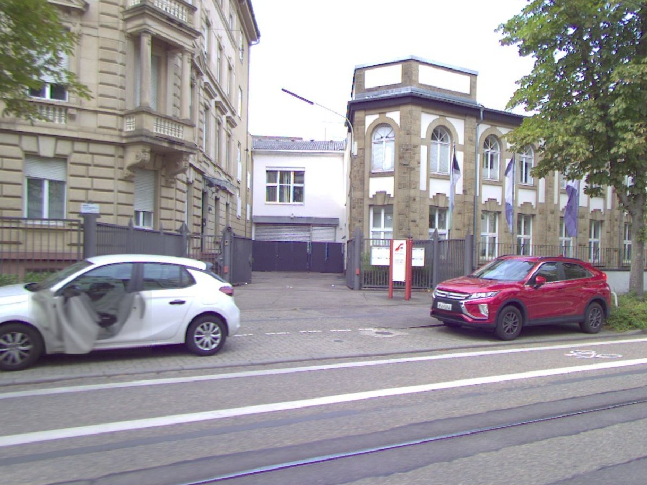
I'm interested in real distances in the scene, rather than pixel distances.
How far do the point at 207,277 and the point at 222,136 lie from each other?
22.5m

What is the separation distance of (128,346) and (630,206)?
1266 centimetres

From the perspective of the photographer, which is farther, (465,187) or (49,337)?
(465,187)

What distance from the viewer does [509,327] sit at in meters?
10.5

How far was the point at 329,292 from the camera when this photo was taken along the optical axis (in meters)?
16.1

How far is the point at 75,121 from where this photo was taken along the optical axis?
1641 centimetres

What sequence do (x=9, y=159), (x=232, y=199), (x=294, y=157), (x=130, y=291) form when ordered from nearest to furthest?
(x=130, y=291) < (x=9, y=159) < (x=232, y=199) < (x=294, y=157)

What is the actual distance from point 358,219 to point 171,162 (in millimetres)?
8860

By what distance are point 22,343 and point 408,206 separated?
1767cm

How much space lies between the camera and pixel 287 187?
40.1m

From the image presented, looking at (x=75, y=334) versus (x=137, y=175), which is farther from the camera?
(x=137, y=175)

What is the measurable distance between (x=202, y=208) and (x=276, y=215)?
14634mm

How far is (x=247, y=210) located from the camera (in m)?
39.3

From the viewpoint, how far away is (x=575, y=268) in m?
11.7

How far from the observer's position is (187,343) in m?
7.88

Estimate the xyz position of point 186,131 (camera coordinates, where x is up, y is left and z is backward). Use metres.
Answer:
(3.69, 4.78, -18.28)

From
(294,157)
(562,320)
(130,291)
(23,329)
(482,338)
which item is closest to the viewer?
(23,329)

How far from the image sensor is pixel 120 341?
24.1ft

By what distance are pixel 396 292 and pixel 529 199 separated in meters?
13.1

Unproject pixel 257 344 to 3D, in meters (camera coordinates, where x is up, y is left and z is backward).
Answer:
(-1.62, 1.09, -8.61)

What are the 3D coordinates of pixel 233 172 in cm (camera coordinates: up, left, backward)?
(427, 570, -3319)

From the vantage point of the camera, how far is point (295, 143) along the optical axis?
41.5 m

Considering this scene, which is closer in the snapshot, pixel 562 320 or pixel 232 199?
pixel 562 320
